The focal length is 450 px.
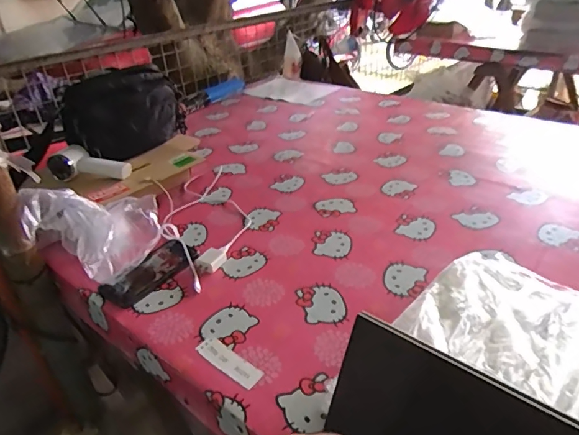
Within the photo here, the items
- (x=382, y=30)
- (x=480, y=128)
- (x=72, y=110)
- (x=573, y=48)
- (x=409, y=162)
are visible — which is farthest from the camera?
(x=382, y=30)

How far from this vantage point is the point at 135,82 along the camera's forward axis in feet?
3.10

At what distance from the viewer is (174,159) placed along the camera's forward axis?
982 mm

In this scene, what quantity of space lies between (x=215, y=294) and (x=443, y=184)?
56.5 cm

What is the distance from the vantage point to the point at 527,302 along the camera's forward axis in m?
0.61

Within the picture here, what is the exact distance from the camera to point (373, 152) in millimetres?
1144

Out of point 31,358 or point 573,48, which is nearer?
point 31,358

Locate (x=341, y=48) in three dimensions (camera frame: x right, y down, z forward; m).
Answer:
(0.256, -0.833, 2.205)

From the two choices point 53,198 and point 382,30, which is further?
point 382,30

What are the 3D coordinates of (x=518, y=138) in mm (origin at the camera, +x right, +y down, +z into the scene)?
(595, -206, 1159)

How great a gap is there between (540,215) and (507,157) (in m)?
0.27

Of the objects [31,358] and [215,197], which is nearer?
[215,197]

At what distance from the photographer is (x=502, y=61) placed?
6.768 feet

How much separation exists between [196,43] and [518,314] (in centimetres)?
137.1

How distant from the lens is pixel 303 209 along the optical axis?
0.92 meters

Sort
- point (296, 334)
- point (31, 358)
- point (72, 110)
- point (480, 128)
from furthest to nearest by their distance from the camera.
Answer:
point (31, 358) → point (480, 128) → point (72, 110) → point (296, 334)

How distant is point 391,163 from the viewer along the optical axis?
1.09 meters

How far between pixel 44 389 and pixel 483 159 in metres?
1.45

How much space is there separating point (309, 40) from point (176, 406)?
1499 mm

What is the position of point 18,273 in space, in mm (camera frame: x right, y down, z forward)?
(-457, 95, 753)

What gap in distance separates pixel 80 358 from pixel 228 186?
0.47 meters

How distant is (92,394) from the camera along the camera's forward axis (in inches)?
37.20

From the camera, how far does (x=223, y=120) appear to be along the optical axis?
1415 mm
